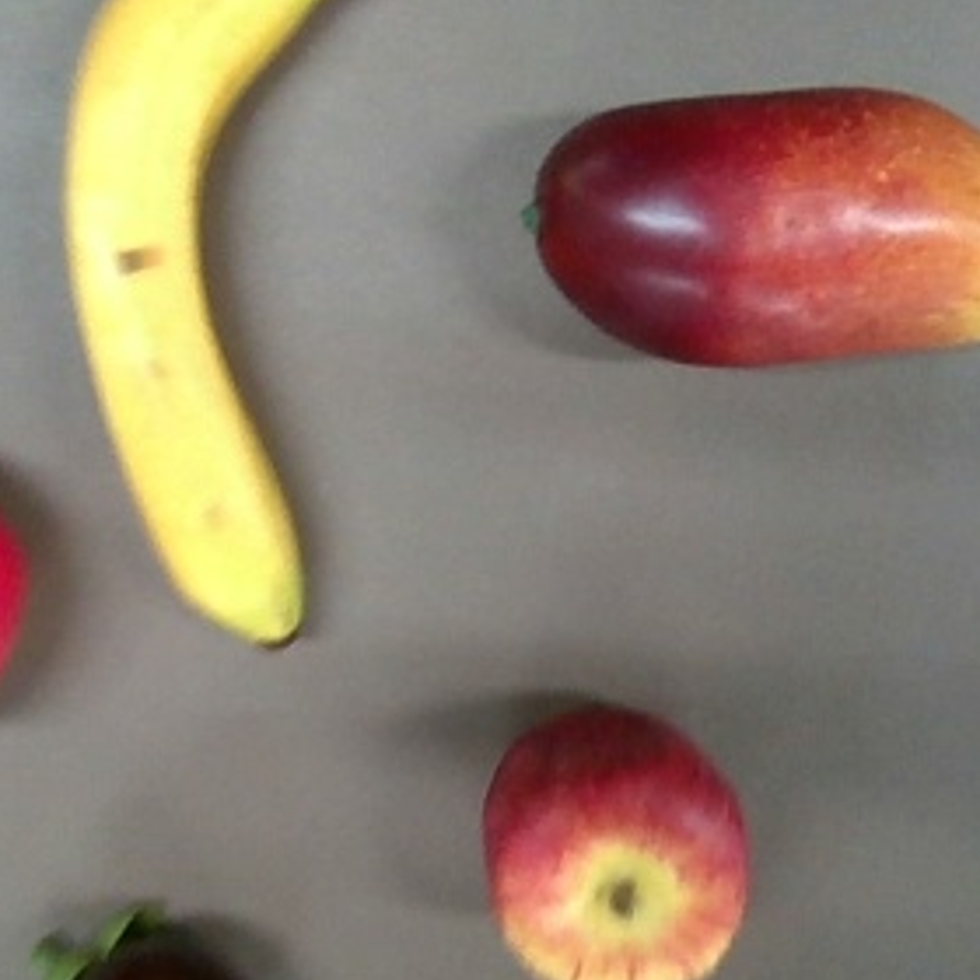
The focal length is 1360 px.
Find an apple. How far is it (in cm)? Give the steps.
Position in the image: (617, 852)
Edges: (484, 857), (747, 857)
Apparent span = 747 − 484 = 263 px
Physical span ≈ 6.4 cm
Depth = focal length × physical span / apparent span = 1360 × 6.4 / 263 = 33.1 cm
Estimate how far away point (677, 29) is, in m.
0.346
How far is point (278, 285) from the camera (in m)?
0.365
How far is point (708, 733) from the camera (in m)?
0.385
